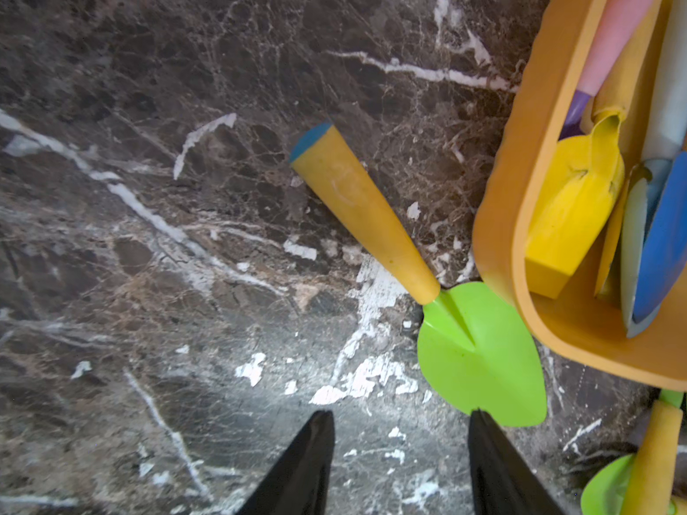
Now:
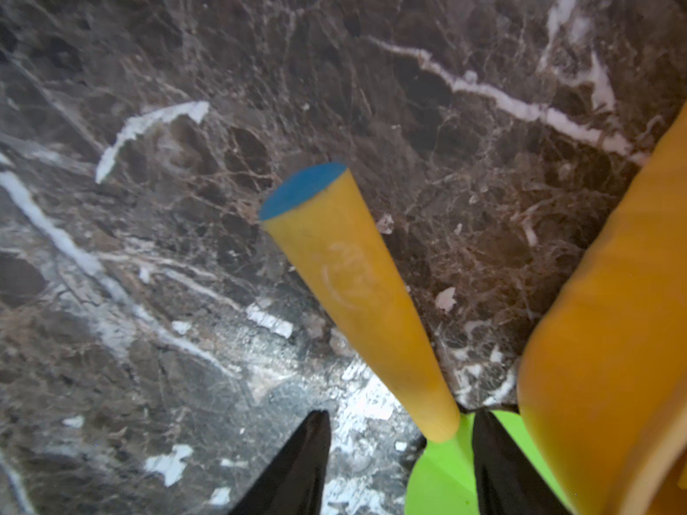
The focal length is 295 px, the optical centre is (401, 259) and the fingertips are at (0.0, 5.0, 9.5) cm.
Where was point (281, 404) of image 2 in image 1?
[319, 309]
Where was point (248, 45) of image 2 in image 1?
[254, 72]
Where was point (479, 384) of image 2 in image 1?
[450, 267]
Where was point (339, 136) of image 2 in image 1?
[321, 117]
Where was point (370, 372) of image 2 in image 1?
[374, 273]
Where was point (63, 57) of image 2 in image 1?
[143, 104]
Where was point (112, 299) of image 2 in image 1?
[195, 256]
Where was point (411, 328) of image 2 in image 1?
[391, 216]
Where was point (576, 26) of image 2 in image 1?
[453, 16]
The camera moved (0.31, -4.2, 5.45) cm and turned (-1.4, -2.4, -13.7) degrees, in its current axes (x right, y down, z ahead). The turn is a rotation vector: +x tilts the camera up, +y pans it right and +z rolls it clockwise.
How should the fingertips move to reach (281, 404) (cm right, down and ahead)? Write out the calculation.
Same point in image 1: (319, 309)
Lens distortion: small
With the camera's turn undone = (319, 309) rotated by (1.4, 2.4, 13.7) degrees = (324, 282)
Parallax in y = 282 − 404 = -122 px
Pixels from centre = 282 − 259 = 23 px
Depth = (focal length × move down − pixels from centre × move ahead) ÷ parallax = (295 × (-4.2) − 23 × 5.45) ÷ (-122) = (-1239 − 125.35) ÷ (-122) = -1364.35 ÷ (-122) = 11.2 cm
Right of the camera ≈ -4.5 cm
Down from the camera ≈ 5.1 cm
From the fingertips = (right, down, depth) − fingertips = (-4.5, 5.1, 11.2) − (0.0, 5.0, 9.5) = (-4.5, 0.1, 1.7) cm
Is that point where the fingertips would close? maybe
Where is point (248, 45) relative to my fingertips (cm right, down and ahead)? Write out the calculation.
Same point in image 1: (254, 72)
Lens distortion: small
With the camera's turn undone = (254, 72) rotated by (1.4, 2.4, 13.7) degrees = (316, 37)
Parallax in x = 316 − 248 = 68 px
Pixels from centre = 316 − 401 = -85 px
Depth = (focal length × move right − pixels from centre × move ahead) ÷ parallax = (295 × 0.31 − (-85) × 5.45) ÷ 68 = (91.45 − (-463.25)) ÷ 68 = 554.7 ÷ 68 = 8.2 cm
Right of the camera ≈ -4.2 cm
Down from the camera ≈ -5.6 cm
From the fingertips = (right, down, depth) − fingertips = (-4.2, -5.6, 8.2) − (0.0, 5.0, 9.5) = (-4.2, -10.6, -1.3) cm
Is that point where the fingertips would close? no
